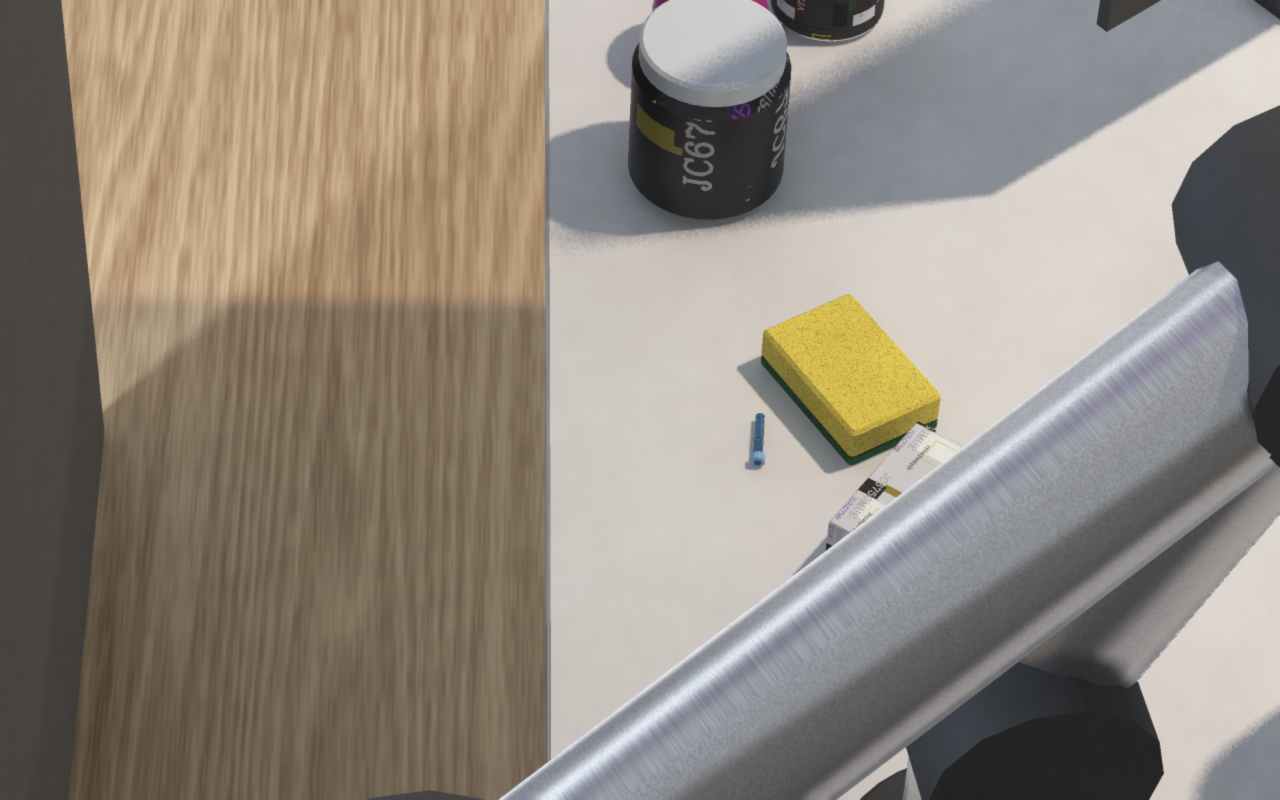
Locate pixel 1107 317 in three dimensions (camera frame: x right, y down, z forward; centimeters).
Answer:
(25.4, -4.5, 215.9)

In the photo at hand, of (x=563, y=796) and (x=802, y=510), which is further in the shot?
(x=802, y=510)

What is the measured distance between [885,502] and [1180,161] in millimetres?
342

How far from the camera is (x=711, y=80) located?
2128 millimetres

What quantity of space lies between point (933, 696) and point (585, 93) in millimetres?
761

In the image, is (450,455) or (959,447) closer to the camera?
(959,447)

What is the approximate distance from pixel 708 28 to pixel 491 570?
86.8 centimetres

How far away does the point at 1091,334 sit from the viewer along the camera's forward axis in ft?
7.054

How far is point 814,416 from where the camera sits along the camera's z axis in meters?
2.095

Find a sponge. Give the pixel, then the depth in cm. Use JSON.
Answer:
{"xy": [849, 378], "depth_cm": 208.7}

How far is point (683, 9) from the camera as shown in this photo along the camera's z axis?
2.166 metres

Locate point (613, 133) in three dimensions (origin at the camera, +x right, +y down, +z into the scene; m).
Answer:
(-0.015, -0.150, 2.244)

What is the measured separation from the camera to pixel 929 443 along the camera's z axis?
2049mm

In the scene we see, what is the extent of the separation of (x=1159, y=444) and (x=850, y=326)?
557 millimetres

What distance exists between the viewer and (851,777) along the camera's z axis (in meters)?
1.588

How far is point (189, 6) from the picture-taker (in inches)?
132.06

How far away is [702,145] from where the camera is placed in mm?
2150

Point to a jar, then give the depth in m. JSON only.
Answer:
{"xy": [709, 107], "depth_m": 2.136}

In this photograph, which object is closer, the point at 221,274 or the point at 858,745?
the point at 858,745
